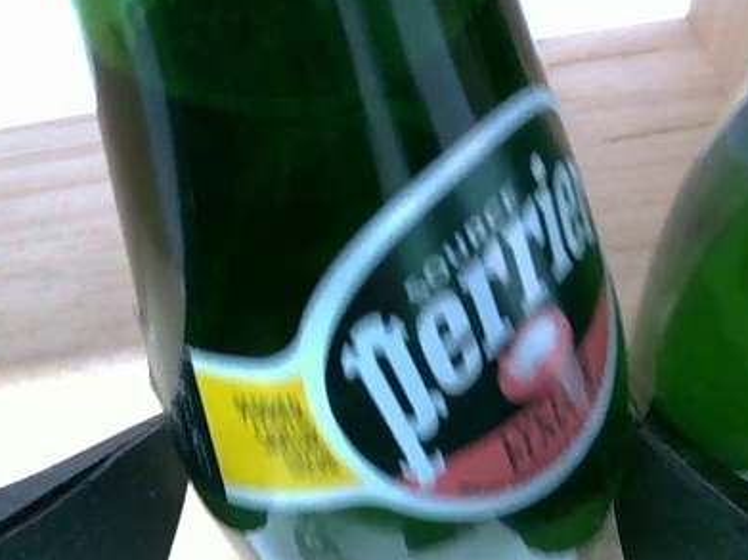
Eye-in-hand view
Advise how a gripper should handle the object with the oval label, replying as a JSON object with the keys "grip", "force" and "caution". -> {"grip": "around the sides of the body", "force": "firm but gentle", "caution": "avoid knocking it against its neighbour or dropping it"}
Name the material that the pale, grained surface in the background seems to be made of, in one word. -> Wood
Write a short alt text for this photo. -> Close-up of a green Perrier bottle
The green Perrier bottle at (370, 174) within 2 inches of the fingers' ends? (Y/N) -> N
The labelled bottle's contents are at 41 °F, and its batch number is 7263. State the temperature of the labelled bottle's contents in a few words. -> 41 °F
